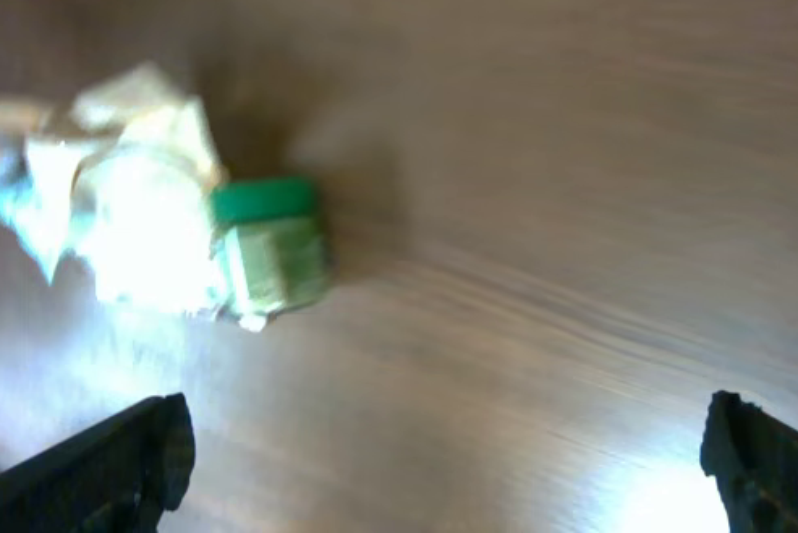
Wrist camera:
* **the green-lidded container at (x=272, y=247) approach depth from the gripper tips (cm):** 23
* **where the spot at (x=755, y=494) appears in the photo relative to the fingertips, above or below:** below
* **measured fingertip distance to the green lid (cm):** 28
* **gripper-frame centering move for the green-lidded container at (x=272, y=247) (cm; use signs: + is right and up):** -11, -7
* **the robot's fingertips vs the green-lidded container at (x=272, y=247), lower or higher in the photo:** lower
